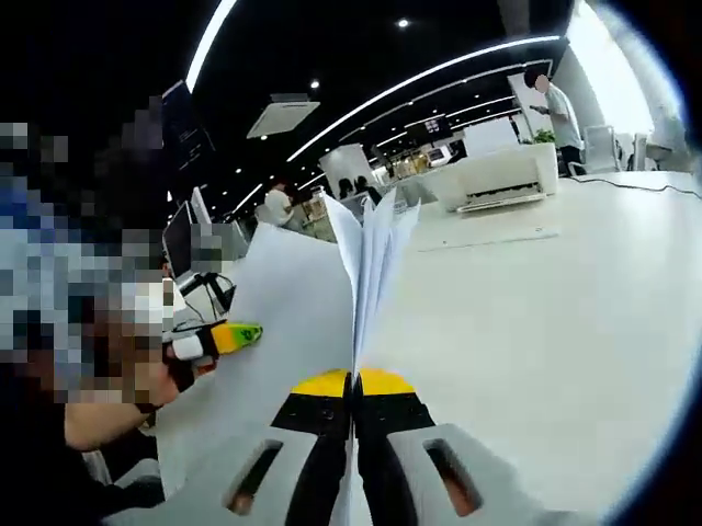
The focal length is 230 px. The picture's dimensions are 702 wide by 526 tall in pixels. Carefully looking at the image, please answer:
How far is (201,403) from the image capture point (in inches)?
8.75

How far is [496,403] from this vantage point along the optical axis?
11.3 centimetres

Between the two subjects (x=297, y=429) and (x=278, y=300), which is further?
(x=278, y=300)

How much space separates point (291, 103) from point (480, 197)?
3.031 m

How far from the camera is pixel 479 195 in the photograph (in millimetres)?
616

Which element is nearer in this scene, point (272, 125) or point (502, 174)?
point (502, 174)

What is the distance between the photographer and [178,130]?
1.736ft

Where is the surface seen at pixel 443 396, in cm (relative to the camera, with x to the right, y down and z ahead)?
(6.8, 9.6, 14.2)

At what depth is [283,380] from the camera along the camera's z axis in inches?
6.99

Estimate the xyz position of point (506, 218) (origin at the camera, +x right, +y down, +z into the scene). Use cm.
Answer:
(34.6, -10.8, 42.6)

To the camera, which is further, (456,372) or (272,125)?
(272,125)

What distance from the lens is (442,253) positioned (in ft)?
1.319

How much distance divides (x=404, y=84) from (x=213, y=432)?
4.568 m

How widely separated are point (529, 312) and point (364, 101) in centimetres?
460.4

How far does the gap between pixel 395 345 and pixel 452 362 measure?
0.222 ft

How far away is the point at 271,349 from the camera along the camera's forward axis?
190 mm

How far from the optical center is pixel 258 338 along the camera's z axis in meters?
0.195

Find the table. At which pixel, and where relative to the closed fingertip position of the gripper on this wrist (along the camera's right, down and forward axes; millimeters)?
(548, 296), offset (193, -25, 45)
